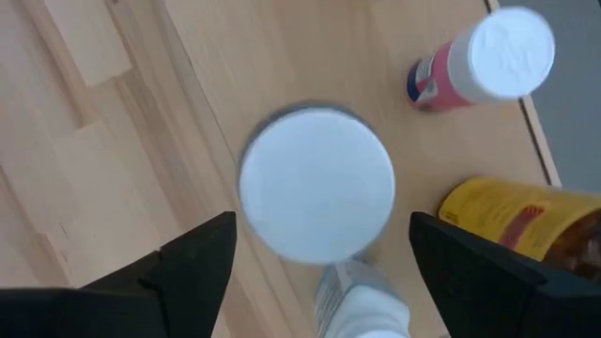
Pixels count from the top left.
If you packed items into a bag while scanning the picture left to right, would the white bottle seen at x=362, y=310 go in after the pink-labelled bottle seen at x=489, y=67? no
In image coordinates where x increases rightward, what sign, positive or negative, does the horizontal displacement from the pink-labelled bottle seen at x=489, y=67 to the white bottle seen at x=362, y=310 have? negative
Measuring distance in pixels from the image's bottom edge, which of the white bottle seen at x=362, y=310 or the pink-labelled bottle seen at x=489, y=67 is farther? the pink-labelled bottle
